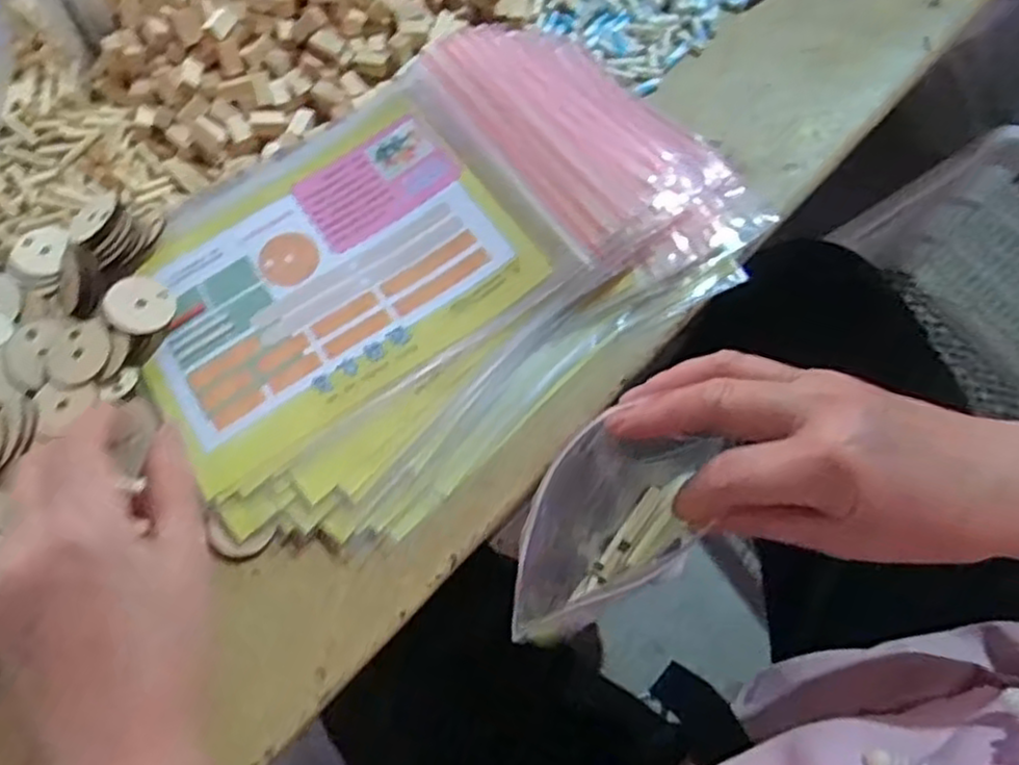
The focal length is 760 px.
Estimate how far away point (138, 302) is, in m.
0.387
